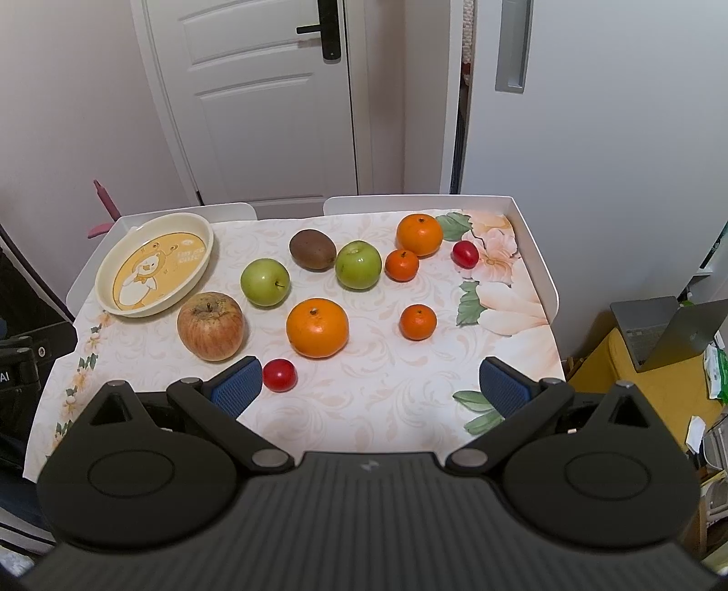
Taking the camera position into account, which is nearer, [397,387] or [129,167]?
[397,387]

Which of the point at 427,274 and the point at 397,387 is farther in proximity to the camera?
the point at 427,274

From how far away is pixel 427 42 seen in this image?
504 mm

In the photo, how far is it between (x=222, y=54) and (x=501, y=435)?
4.577 ft

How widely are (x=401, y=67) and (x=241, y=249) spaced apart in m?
0.982

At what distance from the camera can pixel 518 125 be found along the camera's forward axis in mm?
443

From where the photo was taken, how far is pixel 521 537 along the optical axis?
0.035m

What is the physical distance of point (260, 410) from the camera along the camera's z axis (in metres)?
0.297

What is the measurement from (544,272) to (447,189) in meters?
0.242

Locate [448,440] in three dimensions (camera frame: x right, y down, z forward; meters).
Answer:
(0.072, 0.143, 0.272)

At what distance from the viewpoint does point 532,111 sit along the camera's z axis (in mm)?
424

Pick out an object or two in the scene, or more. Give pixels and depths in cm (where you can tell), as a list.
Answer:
- laptop (660, 332)
- red apple (210, 325): 29.7 cm
- cream plate (200, 227): 46.1 cm
- kiwi (313, 249): 40.4 cm
- table (364, 409): 29.7 cm

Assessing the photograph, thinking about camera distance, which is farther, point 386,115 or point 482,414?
point 386,115

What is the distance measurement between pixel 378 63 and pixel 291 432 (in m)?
1.193

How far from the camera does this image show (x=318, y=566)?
0.032 m

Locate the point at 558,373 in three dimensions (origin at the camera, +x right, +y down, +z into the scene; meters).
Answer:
(0.196, 0.097, 0.300)

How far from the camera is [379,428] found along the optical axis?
0.284 metres

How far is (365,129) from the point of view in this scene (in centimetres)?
124.7
